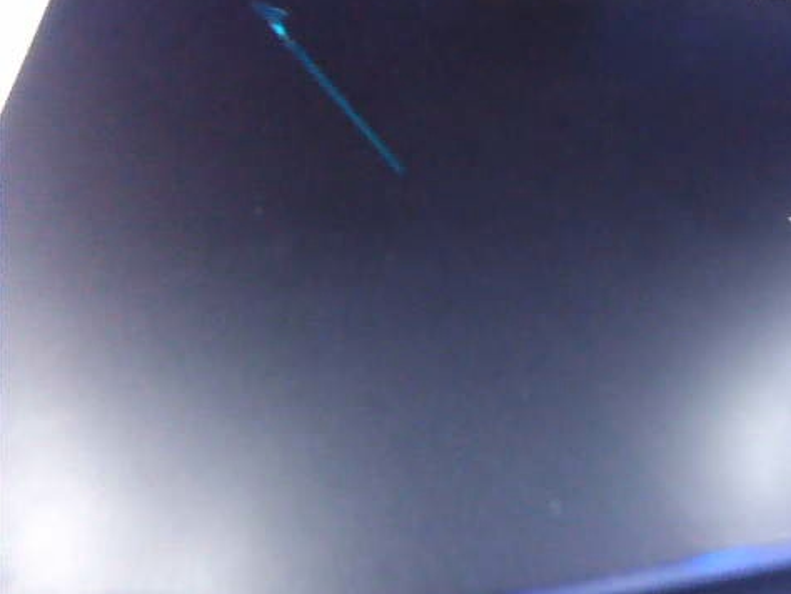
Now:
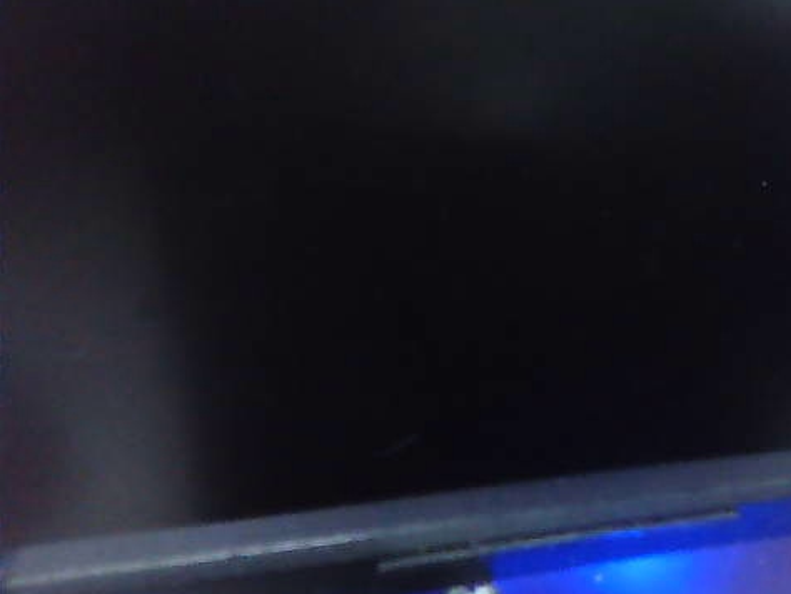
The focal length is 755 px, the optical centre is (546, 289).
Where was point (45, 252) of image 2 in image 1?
out of view
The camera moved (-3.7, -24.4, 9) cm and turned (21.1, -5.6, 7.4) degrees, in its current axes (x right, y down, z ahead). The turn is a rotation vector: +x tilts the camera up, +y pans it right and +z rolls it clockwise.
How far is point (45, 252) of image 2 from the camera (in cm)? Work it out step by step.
Match in image 1: out of view, so can't triangulate
Depth: about 17.5 cm
